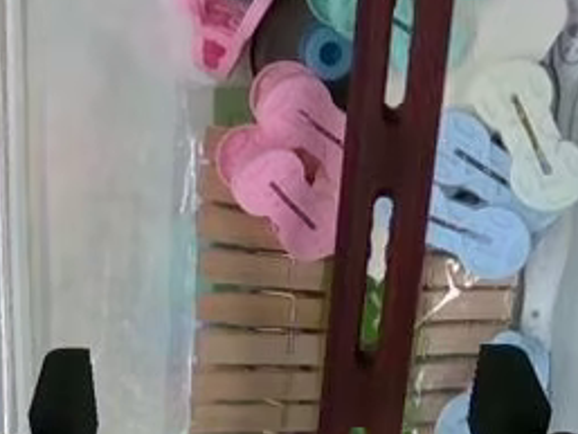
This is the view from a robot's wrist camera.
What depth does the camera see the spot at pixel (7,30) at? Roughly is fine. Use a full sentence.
In camera coordinates, the spot at pixel (7,30) has a depth of 0.20 m.
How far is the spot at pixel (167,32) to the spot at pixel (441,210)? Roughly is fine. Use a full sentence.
Measured point to point, the spot at pixel (167,32) and the spot at pixel (441,210) are 0.12 m apart.
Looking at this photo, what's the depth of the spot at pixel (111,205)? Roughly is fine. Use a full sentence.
The spot at pixel (111,205) is at a depth of 0.34 m.
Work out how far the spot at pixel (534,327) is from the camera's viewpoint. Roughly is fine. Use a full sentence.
Seen from the camera, the spot at pixel (534,327) lies at a depth of 0.35 m.
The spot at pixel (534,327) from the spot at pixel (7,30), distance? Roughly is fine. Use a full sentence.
In the real scene, the spot at pixel (534,327) and the spot at pixel (7,30) are separated by 0.23 m, point to point.
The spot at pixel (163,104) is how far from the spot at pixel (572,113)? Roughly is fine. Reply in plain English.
Straight-line distance, the spot at pixel (572,113) to the spot at pixel (163,104): 0.15 m.
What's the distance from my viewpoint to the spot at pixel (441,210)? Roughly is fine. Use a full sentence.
Along the camera's viewing axis, the spot at pixel (441,210) is 0.31 m out.
